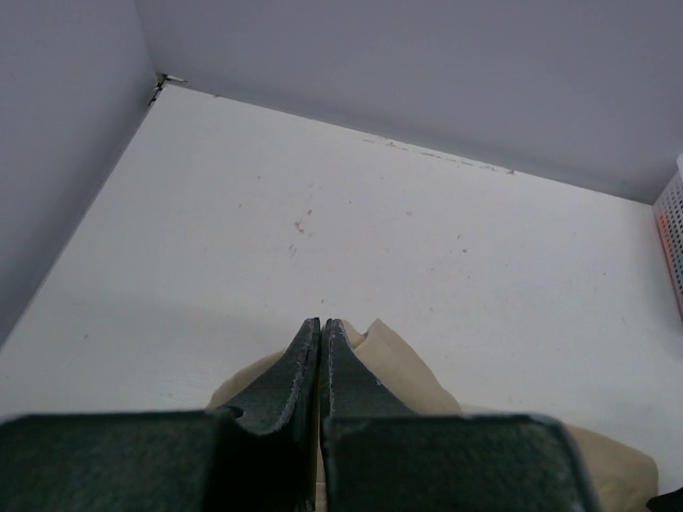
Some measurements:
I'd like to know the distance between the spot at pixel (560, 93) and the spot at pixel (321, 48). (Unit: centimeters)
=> roughly 39.4 centimeters
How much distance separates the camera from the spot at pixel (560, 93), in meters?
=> roughly 0.666 meters
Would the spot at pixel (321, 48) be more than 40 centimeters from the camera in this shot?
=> yes
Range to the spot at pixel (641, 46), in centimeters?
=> roughly 58.8 centimeters
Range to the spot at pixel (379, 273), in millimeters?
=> roughly 621 millimeters
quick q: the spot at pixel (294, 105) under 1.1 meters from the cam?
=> yes
